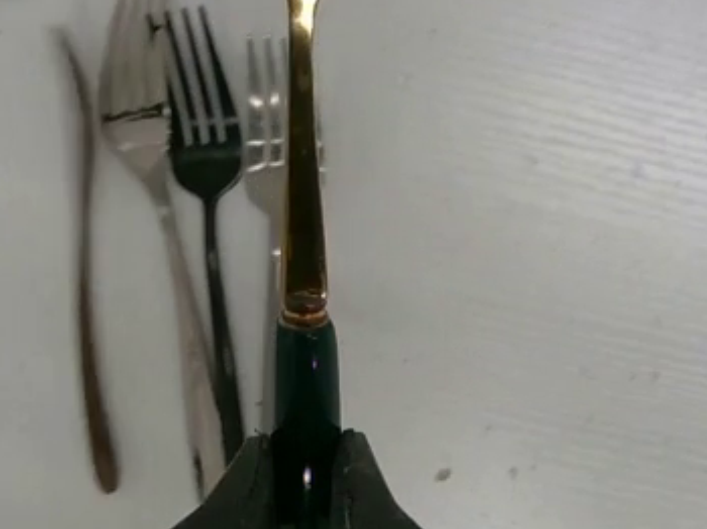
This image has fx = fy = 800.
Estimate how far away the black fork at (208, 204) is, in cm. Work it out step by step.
Actual size ~ 13.9 cm
Endpoints: (200, 7), (218, 410)
Size in pixels = sqrt((218 - 200)**2 + (410 - 7)**2) = 403 px
Distance from the camera = focal length * actual size / size in pixels = 800 * 13.9 / 403 = 27.6 cm
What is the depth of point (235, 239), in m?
0.278
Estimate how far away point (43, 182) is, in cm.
28.7
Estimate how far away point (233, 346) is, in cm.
28.3
